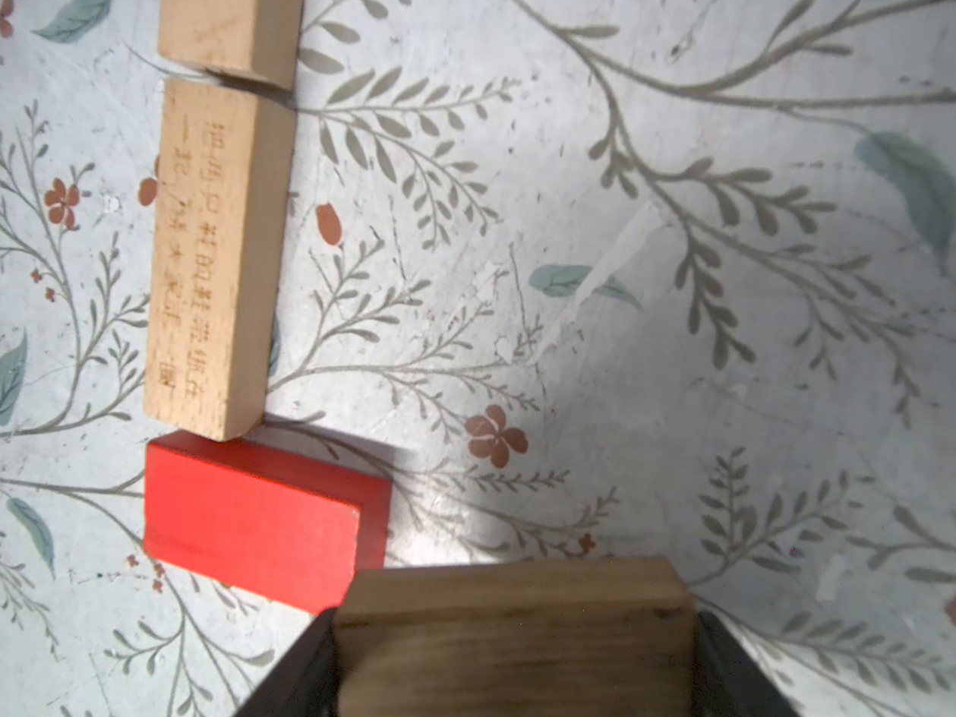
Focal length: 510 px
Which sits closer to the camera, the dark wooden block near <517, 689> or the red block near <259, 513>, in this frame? the dark wooden block
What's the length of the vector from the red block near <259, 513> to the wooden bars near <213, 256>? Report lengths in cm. 5.7 centimetres
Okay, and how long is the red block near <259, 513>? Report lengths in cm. 6.2 centimetres
